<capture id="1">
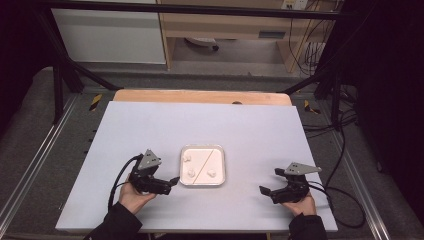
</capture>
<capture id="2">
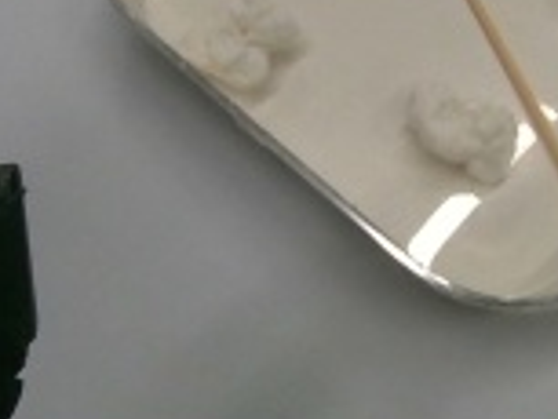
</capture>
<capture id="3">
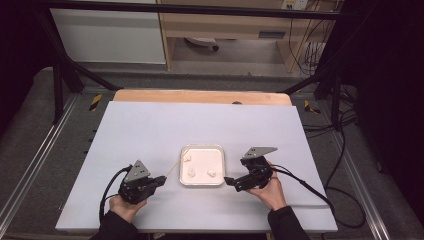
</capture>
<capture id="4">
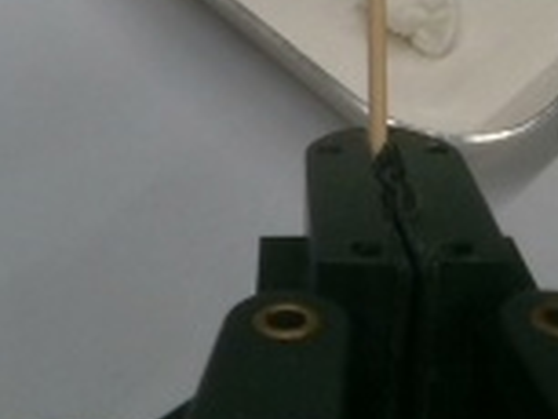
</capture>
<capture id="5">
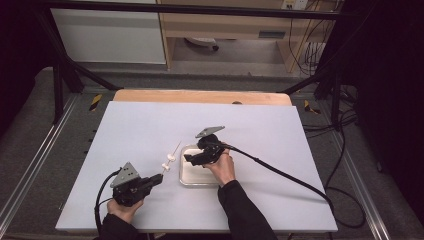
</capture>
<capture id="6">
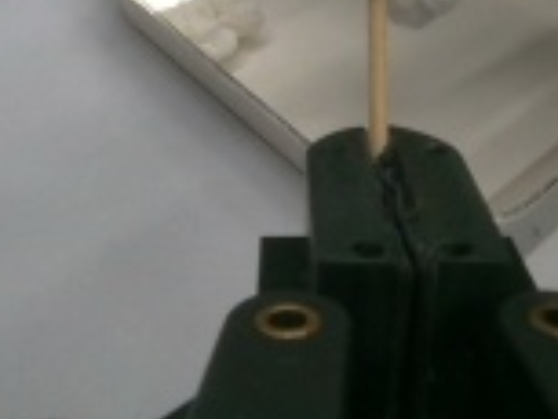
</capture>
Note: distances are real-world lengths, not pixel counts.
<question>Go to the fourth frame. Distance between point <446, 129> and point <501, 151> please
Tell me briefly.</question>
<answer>Around 0.5 inches.</answer>
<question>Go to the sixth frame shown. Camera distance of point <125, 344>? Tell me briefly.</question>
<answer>6.5 inches, roughly.</answer>
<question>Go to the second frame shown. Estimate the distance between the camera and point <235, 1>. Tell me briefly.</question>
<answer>Roughly 7.7 inches from the viewpoint.</answer>
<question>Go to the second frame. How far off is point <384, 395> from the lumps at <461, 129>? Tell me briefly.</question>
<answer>Around 2.4 inches.</answer>
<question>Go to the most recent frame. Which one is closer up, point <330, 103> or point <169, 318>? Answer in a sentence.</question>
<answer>Point <169, 318> is the nearer one.</answer>
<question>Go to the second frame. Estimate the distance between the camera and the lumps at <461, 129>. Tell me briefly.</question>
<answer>Somewhere near 7.0 inches.</answer>
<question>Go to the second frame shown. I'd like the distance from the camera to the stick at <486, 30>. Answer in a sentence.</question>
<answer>Its depth is about 8.1 inches.</answer>
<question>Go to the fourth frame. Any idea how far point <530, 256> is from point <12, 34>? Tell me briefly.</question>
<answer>approx 5.2 inches</answer>
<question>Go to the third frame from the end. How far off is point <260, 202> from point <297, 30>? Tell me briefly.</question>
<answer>Just about 1.9 inches.</answer>
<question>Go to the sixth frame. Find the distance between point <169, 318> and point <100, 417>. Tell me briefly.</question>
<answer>Close to 1.0 inches.</answer>
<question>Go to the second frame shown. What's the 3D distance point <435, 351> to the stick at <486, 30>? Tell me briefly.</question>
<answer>Somewhere around 3.5 inches.</answer>
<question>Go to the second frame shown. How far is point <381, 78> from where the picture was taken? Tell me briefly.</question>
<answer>Somewhere near 7.8 inches.</answer>
